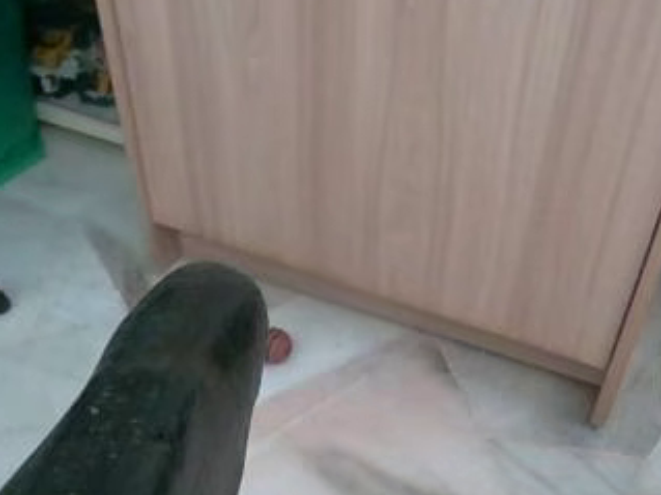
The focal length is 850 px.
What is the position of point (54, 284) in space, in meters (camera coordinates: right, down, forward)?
(-0.329, 0.046, 1.035)

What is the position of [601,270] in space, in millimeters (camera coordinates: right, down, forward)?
(250, 21, 755)

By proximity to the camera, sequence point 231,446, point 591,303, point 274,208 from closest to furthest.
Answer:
point 231,446 < point 591,303 < point 274,208

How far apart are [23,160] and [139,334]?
1215 mm

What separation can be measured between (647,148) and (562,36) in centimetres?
11.6

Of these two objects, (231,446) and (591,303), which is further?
(591,303)

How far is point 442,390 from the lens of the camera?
2.996 feet

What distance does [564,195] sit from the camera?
28.61 inches

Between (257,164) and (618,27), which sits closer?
(618,27)

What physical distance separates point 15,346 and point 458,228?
513mm

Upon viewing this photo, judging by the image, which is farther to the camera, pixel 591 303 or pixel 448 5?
pixel 591 303

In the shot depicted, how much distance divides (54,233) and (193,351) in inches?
42.57

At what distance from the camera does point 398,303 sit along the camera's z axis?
2.962 ft

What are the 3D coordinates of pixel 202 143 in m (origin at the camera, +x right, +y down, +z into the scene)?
(-0.132, -0.106, 0.885)

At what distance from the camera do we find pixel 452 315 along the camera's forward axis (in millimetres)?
872

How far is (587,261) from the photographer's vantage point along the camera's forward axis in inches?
29.83

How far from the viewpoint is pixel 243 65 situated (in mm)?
801

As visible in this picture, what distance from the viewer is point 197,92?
0.847 m

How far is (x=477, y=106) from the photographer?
2.346 ft

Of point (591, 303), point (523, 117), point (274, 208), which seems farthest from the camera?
point (274, 208)

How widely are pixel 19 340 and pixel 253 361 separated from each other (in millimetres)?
931

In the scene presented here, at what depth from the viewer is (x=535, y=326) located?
32.69 inches

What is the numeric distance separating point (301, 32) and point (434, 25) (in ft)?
0.413
